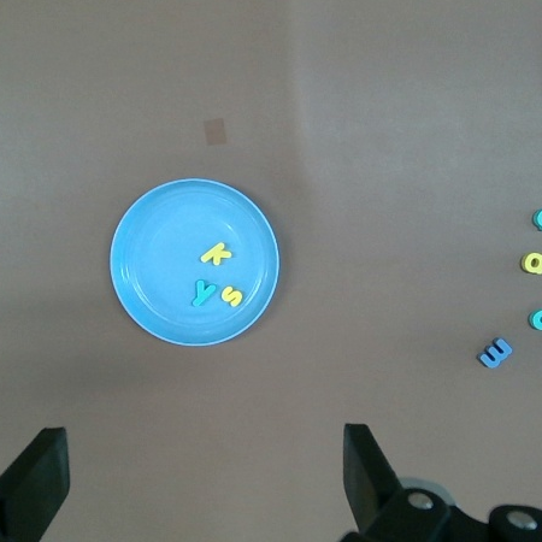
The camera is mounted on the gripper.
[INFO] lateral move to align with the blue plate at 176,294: left 6.5 cm
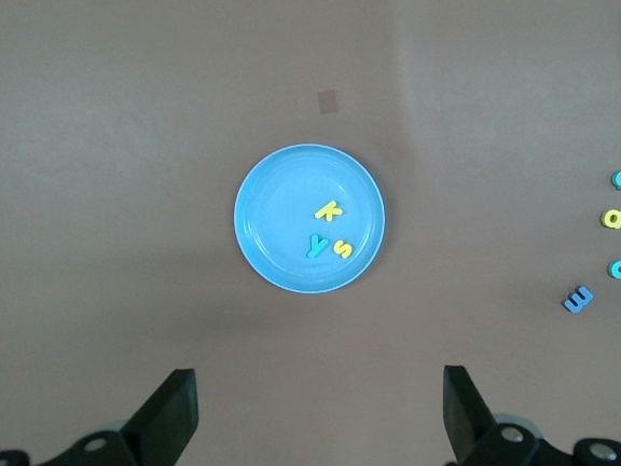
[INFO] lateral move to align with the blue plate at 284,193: left 7.7 cm
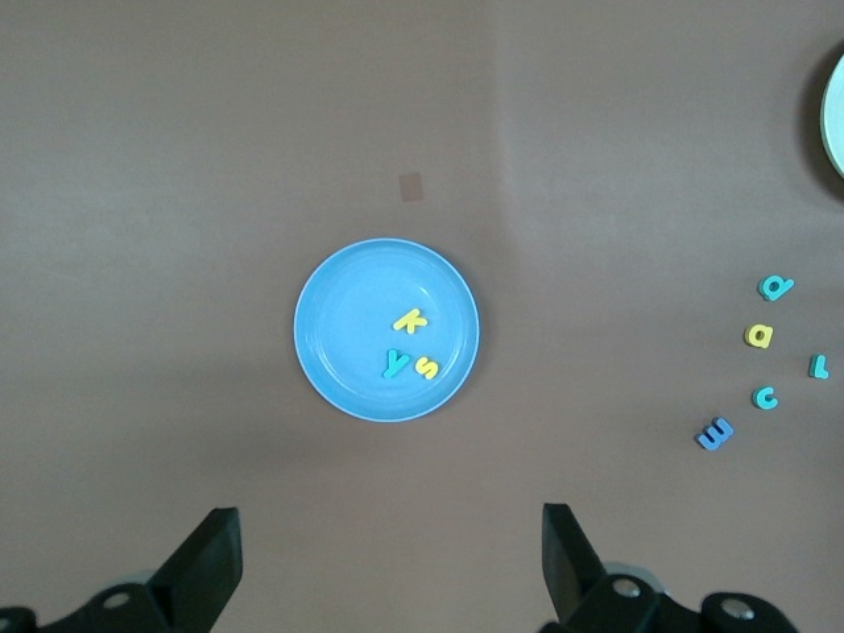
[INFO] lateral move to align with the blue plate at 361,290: left 6.0 cm
